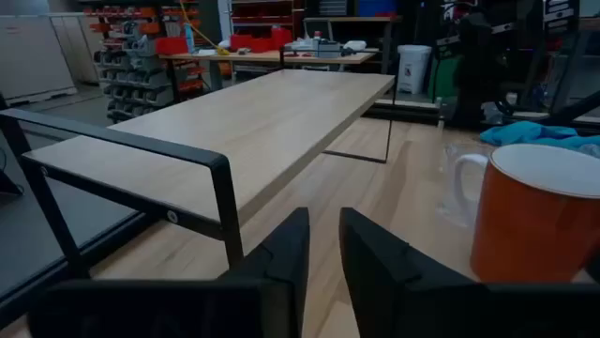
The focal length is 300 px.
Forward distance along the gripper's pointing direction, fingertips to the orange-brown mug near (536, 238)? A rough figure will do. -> 0.11 meters
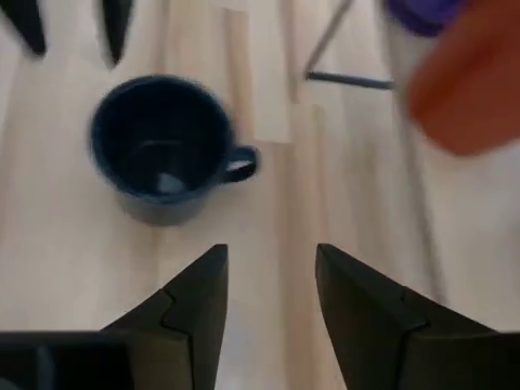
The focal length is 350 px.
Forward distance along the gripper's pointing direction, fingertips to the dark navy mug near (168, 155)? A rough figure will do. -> 0.24 meters
